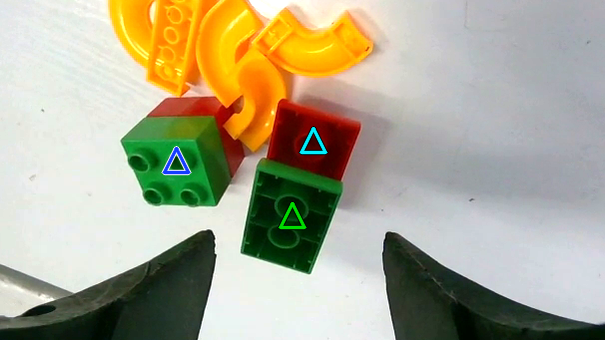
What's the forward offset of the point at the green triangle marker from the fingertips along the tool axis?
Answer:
0.3 in
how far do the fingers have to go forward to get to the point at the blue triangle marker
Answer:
0.8 in
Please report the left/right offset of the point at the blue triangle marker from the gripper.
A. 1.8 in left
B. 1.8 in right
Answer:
A.
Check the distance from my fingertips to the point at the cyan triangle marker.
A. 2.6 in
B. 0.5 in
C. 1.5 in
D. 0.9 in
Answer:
C.
